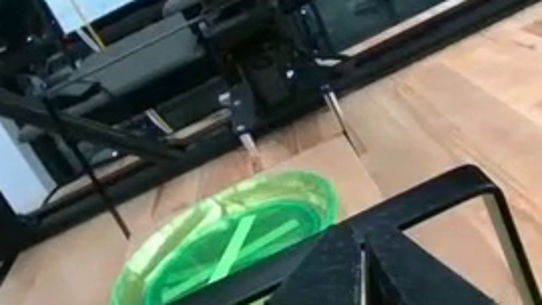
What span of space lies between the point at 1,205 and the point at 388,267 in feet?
2.555

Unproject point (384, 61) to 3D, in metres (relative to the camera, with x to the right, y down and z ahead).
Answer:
(0.134, -0.108, 0.763)

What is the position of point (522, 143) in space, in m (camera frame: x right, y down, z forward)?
(0.191, -0.007, 0.484)

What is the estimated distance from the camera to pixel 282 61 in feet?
2.459

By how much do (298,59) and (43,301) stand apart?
0.384 m

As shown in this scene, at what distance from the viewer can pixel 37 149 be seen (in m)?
3.917

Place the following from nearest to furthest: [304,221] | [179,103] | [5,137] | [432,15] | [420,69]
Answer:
1. [304,221]
2. [420,69]
3. [432,15]
4. [179,103]
5. [5,137]

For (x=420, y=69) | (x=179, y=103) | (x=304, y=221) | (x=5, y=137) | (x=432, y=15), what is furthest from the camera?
(x=5, y=137)

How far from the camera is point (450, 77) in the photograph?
66.1 cm

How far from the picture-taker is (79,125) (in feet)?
2.468

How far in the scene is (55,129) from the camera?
0.747m

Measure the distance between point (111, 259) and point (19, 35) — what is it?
3310 mm

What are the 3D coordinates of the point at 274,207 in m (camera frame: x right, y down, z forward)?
(0.003, 0.036, 0.426)

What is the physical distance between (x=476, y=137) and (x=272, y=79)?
0.934 ft

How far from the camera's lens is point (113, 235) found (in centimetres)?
70.1

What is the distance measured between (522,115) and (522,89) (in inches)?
1.98

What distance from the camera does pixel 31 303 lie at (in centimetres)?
63.9

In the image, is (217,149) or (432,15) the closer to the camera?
(217,149)

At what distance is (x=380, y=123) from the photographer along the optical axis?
63.7cm

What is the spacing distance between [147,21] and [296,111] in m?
2.728

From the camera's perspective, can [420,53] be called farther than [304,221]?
Yes

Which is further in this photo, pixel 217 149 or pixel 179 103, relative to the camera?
pixel 179 103

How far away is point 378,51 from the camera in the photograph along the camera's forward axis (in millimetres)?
797
